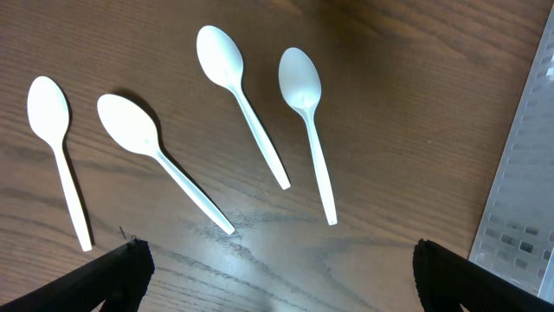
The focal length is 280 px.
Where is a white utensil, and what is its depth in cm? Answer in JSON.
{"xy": [220, 56], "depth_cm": 25.8}
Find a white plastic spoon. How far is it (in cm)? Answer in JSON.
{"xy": [127, 122], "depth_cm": 25.7}
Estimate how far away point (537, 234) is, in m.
0.21
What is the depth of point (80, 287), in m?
0.06
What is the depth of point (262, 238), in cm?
26.7
